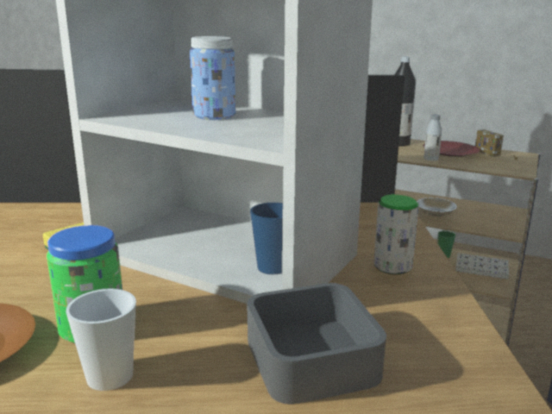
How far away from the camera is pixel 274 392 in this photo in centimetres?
64.8

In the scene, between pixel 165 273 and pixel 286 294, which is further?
pixel 165 273

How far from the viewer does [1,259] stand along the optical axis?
3.257ft

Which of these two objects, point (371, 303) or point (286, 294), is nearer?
point (286, 294)

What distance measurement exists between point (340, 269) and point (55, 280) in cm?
44.5

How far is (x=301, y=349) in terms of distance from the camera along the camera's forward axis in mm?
738

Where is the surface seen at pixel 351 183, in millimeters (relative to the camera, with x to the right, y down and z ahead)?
(124, -39, 921)

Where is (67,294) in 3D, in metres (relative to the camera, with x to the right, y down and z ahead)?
(-0.261, 0.110, 0.726)

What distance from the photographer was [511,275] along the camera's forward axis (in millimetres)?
1989

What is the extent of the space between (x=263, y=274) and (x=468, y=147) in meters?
1.322

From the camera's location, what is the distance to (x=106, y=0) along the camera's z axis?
91.6cm

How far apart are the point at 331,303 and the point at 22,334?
40.9cm

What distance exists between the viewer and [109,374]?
66.1cm

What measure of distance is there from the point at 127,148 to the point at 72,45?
0.670 ft

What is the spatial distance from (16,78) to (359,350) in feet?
3.523

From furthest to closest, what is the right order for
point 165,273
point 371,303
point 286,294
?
point 165,273 → point 371,303 → point 286,294

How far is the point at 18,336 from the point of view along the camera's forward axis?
75.3 cm

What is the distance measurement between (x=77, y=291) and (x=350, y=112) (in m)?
0.463

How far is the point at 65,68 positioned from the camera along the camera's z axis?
89.1 cm

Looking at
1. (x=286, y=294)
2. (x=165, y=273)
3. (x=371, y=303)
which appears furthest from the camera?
(x=165, y=273)

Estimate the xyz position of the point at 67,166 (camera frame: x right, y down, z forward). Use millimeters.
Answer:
(-505, -97, 1407)

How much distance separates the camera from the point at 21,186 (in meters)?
1.423
